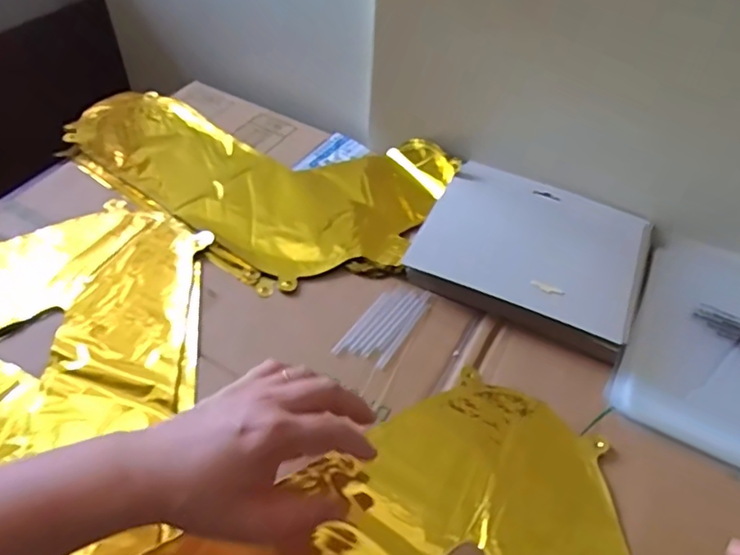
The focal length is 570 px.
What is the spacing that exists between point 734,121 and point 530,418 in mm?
455

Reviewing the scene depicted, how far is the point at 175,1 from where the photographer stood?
3.281ft

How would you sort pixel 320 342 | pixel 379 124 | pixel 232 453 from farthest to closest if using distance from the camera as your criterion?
1. pixel 379 124
2. pixel 320 342
3. pixel 232 453

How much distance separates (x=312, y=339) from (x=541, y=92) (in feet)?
1.408

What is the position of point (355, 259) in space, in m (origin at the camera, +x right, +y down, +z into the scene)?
(-0.014, -0.018, 0.548)

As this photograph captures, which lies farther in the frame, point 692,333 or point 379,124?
point 379,124

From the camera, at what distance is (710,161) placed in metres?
0.660

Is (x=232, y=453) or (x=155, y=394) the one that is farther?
(x=155, y=394)

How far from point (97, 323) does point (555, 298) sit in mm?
388

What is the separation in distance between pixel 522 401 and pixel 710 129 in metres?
0.432

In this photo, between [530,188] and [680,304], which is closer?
[680,304]

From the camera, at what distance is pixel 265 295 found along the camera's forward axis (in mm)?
517

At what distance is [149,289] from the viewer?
512mm

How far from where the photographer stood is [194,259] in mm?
533

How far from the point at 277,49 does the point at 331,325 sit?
2.918 feet

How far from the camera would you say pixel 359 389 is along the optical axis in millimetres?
461

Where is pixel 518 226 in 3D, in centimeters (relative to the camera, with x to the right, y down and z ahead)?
(14.3, -4.9, 55.2)

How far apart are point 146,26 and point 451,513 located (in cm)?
93.6

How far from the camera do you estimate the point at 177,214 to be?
577 millimetres

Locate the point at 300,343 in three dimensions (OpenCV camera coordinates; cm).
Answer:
(-5.9, 5.6, 48.4)

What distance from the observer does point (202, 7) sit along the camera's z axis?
104.6 cm

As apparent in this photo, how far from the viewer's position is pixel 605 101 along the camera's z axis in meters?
0.690

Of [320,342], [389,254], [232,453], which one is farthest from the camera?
[389,254]
